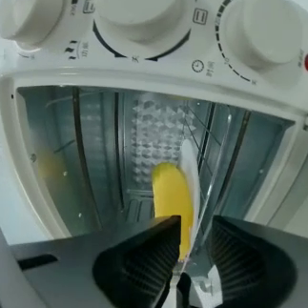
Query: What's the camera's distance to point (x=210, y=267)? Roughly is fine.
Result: 21 cm.
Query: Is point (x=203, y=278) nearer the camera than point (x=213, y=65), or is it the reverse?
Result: Point (x=213, y=65).
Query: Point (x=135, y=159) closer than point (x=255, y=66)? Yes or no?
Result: No.
